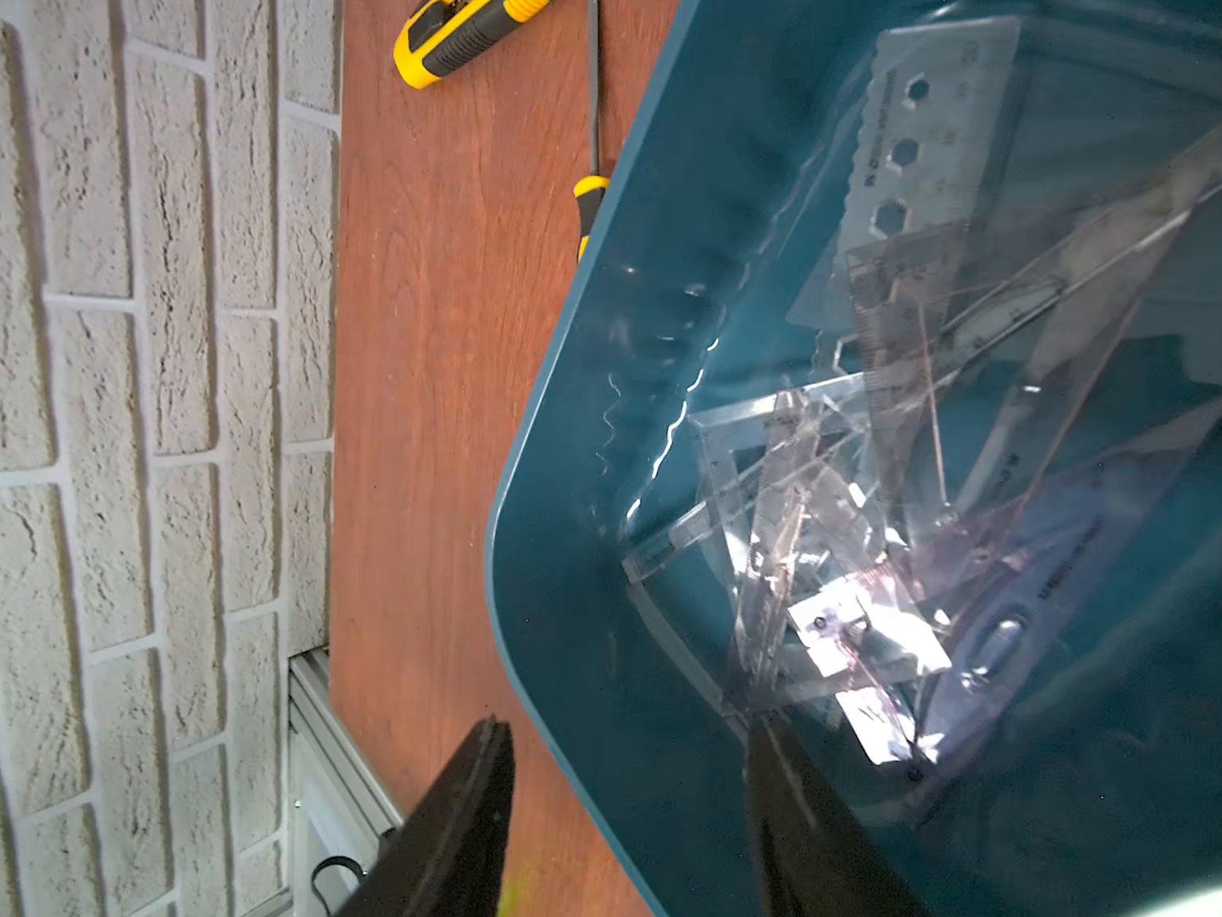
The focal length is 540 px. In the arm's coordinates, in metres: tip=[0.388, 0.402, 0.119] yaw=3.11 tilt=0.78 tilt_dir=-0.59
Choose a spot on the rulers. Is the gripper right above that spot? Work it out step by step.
Rulers: at (846, 558)
Going straight down, the gripper lands at: (841, 601)
Error right in the picture ≈ 0.001 m
Error up in the picture ≈ 0.013 m
Picture right, in the arm's axes = (cos(yaw), sin(yaw)) = (cos(3.11), sin(3.11)) = (-1.000, 0.032)
Picture up, in the arm's axes = (-sin(yaw), cos(yaw)) = (-0.032, -1.000)
Move = error right * picture right + error up * picture up = 0.001 * (-1.000, 0.032) + 0.013 * (-0.032, -1.000) = (-0.001, -0.013) m
New position = tip + move = (0.388, 0.402) + (-0.001, -0.013) = (0.387, 0.389) m
Length of the move = sqrt((-0.001)^2 + (-0.013)^2) = 0.013 m
Lined up (within 0.02 m)? 0.013 < 0.02, so yes
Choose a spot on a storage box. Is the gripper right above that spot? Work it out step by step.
Storage box: at (510, 558)
Going straight down, the gripper lands at: (841, 601)
Error right in the picture ≈ -0.101 m
Error up in the picture ≈ 0.005 m
Picture right, in the arm's axes = (cos(yaw), sin(yaw)) = (cos(3.11), sin(3.11)) = (-1.000, 0.032)
Picture up, in the arm's axes = (-sin(yaw), cos(yaw)) = (-0.032, -1.000)
Move = error right * picture right + error up * picture up = -0.101 * (-1.000, 0.032) + 0.005 * (-0.032, -1.000) = (0.101, -0.008) m
New position = tip + move = (0.388, 0.402) + (0.101, -0.008) = (0.489, 0.394) m
Length of the move = sqrt(0.101^2 + (-0.008)^2) = 0.101 m
Lined up (within 0.02 m)? 0.101 >= 0.02, so no
